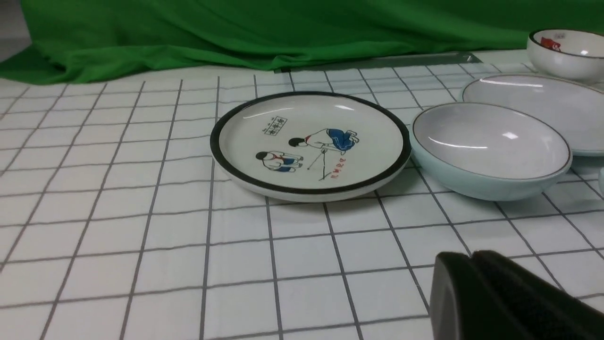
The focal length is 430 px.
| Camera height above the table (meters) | 0.233 |
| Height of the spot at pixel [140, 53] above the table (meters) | 0.024 |
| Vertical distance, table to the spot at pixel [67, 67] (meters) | 0.018 |
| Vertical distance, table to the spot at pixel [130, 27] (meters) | 0.056 |
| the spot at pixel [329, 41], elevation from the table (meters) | 0.026 |
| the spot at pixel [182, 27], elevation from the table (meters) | 0.054 |
